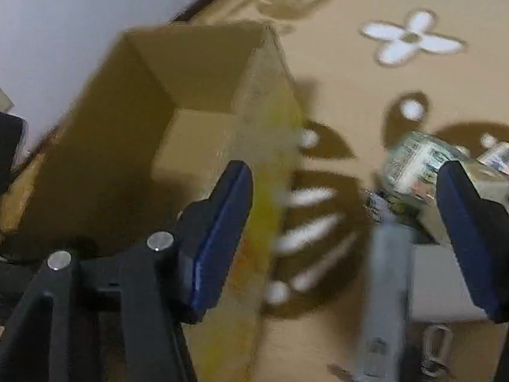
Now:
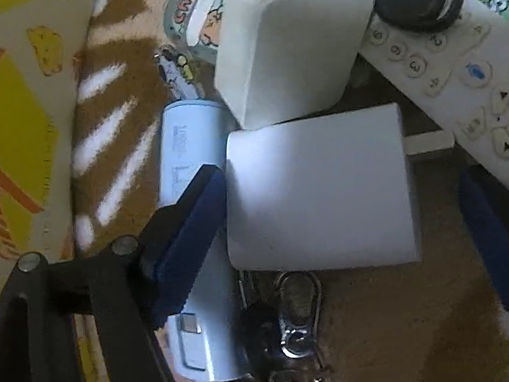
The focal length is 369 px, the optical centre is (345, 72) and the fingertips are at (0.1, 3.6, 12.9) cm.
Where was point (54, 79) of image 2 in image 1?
[282, 187]
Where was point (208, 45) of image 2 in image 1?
[415, 196]
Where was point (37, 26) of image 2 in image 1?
[278, 148]
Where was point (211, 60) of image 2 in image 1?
[418, 205]
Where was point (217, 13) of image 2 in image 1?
[424, 179]
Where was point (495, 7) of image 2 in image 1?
out of view
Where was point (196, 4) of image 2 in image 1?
[407, 168]
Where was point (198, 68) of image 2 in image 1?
[403, 207]
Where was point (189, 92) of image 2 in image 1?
[389, 218]
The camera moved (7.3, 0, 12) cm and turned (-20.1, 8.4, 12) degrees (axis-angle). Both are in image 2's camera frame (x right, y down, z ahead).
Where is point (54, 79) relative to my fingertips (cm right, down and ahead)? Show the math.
Match in image 1: (282, 187)
Lens distortion: too large to triangulate
Depth by eye ≈ 14.6 cm
Right of the camera ≈ -15.0 cm
Down from the camera ≈ 0.4 cm
From the fingertips = (right, down, depth) - fingertips = (-15.0, 0.4, 14.6) - (0.1, 3.6, 12.9) = (-15.1, -3.2, 1.7) cm
Between the fingers? no
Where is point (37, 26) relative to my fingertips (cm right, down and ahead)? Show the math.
Match in image 1: (278, 148)
Lens distortion: too large to triangulate
Depth by eye ≈ 13.5 cm
Right of the camera ≈ -15.4 cm
Down from the camera ≈ -2.3 cm
From the fingertips = (right, down, depth) - fingertips = (-15.4, -2.3, 13.5) - (0.1, 3.6, 12.9) = (-15.5, -5.9, 0.6) cm
Between the fingers? no
